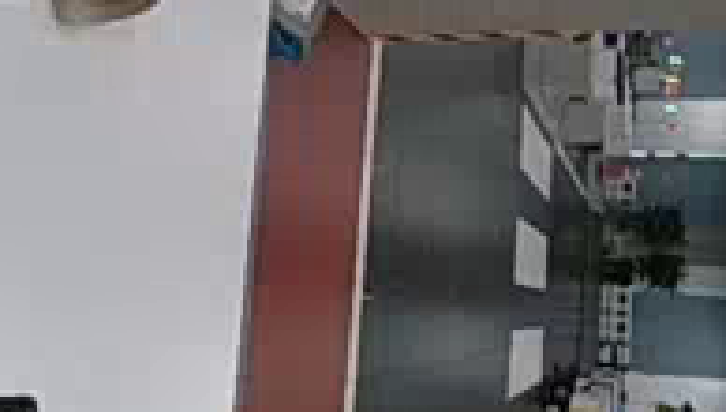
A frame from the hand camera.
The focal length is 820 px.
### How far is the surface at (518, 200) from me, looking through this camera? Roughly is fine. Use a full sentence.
The scene depth at the surface at (518, 200) is 6.7 metres.

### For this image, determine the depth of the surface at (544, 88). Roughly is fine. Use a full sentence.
Judging by eye, the surface at (544, 88) is 7.2 metres from the camera.

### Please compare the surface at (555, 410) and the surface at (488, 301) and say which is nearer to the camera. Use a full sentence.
Looking at the surface at (555, 410) and the surface at (488, 301), what sits nearer the lens is the surface at (488, 301).

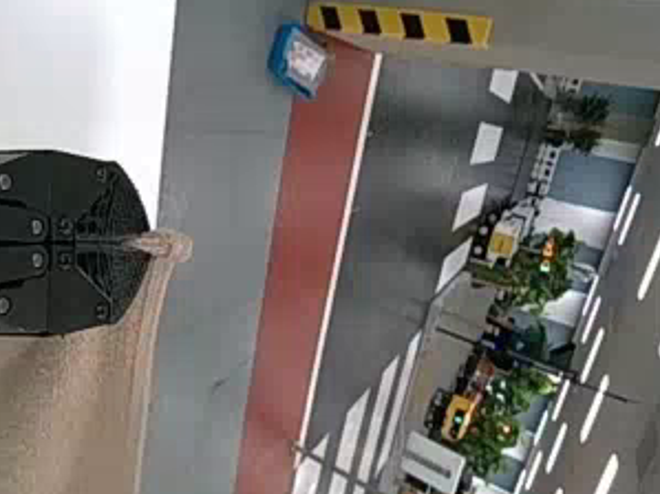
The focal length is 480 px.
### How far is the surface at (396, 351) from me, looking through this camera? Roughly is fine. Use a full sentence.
The scene depth at the surface at (396, 351) is 5.7 metres.

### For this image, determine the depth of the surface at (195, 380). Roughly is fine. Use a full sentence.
Judging by eye, the surface at (195, 380) is 2.2 metres from the camera.

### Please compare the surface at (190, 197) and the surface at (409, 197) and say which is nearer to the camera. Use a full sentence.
Looking at the surface at (190, 197) and the surface at (409, 197), what sits nearer the lens is the surface at (190, 197).

